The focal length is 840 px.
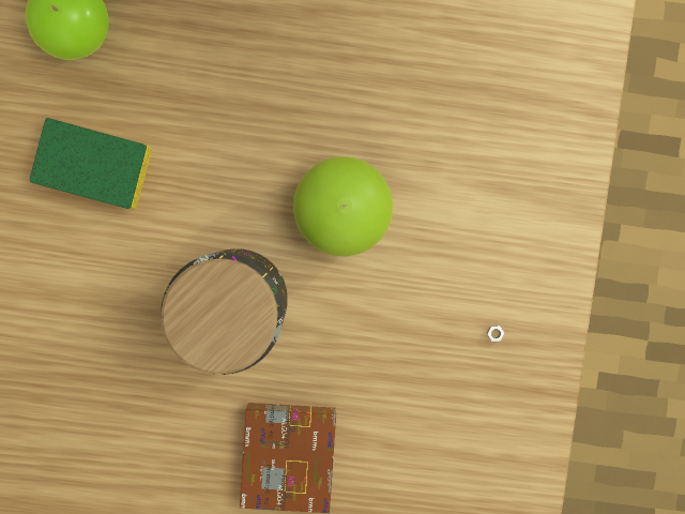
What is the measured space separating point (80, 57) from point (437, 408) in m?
0.427

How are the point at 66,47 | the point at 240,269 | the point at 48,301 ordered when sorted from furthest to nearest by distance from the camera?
the point at 48,301, the point at 66,47, the point at 240,269

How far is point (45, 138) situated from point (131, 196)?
8.4cm

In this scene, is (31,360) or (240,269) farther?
(31,360)

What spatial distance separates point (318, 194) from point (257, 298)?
0.382ft

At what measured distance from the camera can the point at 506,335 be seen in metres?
0.742

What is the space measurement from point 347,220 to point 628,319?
3.411 ft

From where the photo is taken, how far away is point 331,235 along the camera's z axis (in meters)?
0.663

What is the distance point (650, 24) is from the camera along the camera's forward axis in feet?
5.004

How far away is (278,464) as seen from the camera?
711 mm

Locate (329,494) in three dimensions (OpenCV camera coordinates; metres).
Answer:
(-0.011, 0.202, 0.713)

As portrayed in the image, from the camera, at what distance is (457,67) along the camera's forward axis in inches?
28.81

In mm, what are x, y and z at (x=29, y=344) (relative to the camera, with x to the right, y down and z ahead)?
(-272, 76, 727)

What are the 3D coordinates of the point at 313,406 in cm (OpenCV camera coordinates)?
(-2.6, 13.2, 73.7)

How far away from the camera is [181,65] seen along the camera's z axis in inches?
28.45

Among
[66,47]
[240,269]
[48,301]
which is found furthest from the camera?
[48,301]

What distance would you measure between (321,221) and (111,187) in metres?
0.181

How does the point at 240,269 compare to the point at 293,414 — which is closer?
the point at 240,269

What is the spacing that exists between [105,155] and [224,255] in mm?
167

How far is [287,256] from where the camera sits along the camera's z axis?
2.402ft

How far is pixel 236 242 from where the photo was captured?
0.730 m

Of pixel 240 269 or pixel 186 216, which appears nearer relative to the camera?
pixel 240 269

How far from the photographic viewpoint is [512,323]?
742 millimetres
